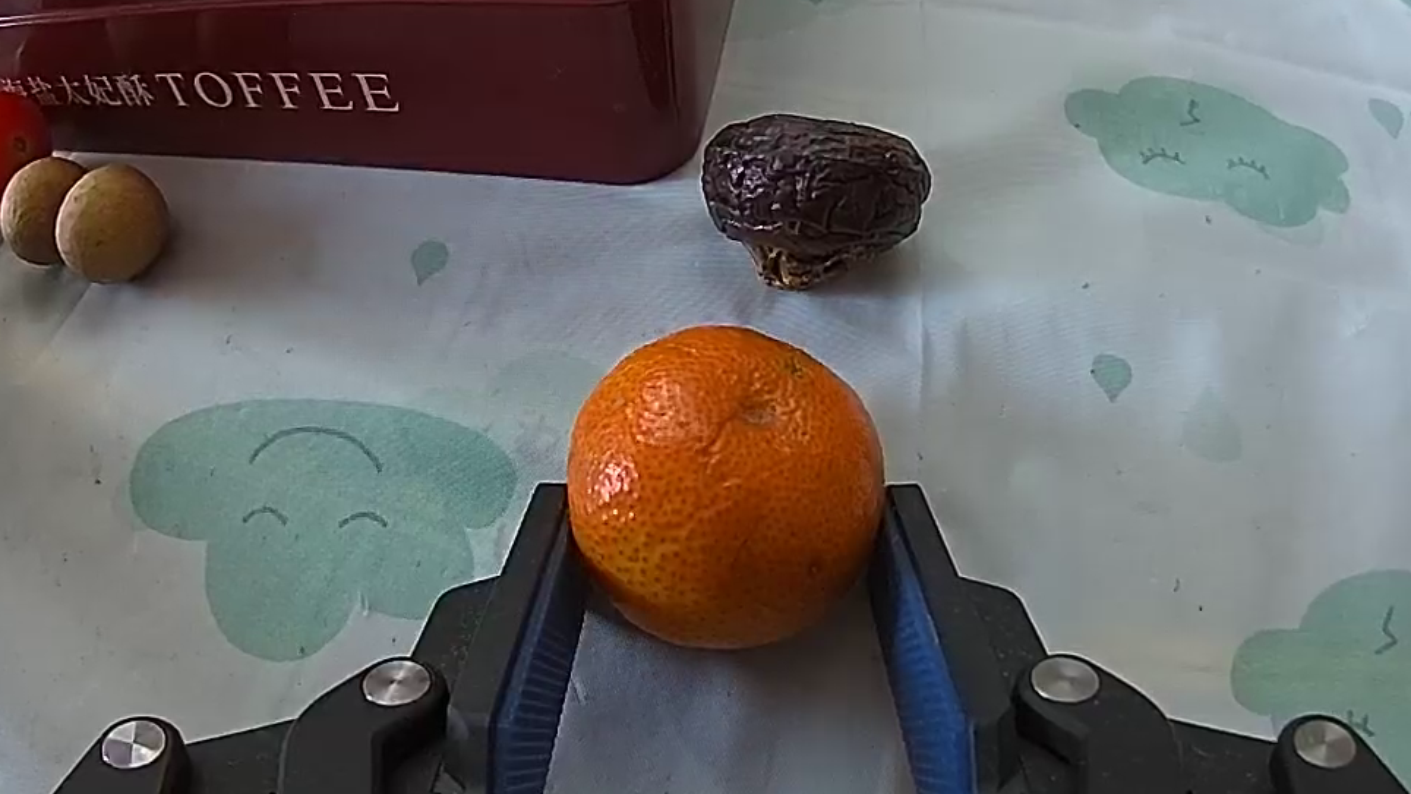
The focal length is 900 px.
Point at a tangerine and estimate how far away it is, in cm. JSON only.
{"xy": [728, 482], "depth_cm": 10.0}
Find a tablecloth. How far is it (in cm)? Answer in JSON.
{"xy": [1318, 314], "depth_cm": 15.0}
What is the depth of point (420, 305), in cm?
15.5
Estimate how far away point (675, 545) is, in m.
0.099
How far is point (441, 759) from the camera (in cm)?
7.0
